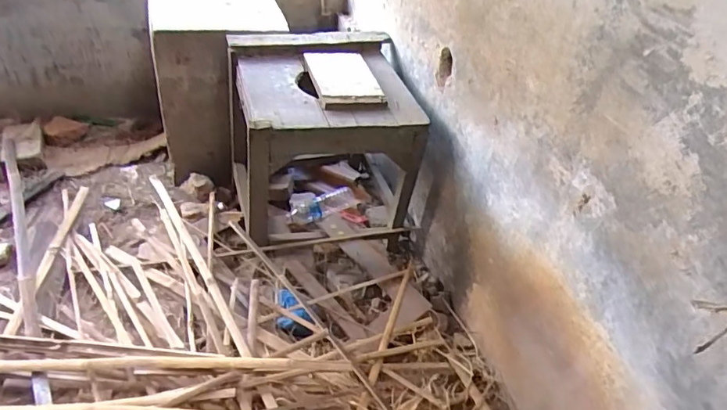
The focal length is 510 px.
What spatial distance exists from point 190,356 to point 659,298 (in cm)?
83.3

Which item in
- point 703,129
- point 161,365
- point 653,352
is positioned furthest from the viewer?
point 161,365

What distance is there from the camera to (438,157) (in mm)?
1283

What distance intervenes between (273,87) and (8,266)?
0.780 m

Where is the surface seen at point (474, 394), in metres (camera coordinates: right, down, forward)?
(0.243, 0.414, 1.114)

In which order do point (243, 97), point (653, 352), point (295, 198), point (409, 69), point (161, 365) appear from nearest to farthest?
point (653, 352) → point (161, 365) → point (243, 97) → point (409, 69) → point (295, 198)

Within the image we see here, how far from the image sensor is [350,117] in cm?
118.0

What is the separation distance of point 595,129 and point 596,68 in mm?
93

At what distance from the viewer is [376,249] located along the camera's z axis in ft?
4.703

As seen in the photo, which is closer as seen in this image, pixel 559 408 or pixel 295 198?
pixel 559 408

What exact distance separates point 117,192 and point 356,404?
3.134 ft

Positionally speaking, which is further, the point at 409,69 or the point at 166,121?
the point at 166,121

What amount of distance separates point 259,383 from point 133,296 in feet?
1.259

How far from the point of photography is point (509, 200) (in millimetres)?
1030

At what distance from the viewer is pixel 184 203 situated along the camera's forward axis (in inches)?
57.70

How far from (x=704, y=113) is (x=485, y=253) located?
0.575 metres

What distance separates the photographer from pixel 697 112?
63.6cm

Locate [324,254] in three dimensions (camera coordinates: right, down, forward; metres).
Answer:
(-0.110, 0.139, 1.428)

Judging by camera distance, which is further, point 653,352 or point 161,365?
point 161,365

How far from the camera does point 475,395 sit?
1113 mm

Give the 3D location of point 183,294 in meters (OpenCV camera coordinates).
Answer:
(-0.430, 0.214, 1.219)

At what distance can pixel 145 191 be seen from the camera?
1.497 metres

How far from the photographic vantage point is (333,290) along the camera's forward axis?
1290 mm
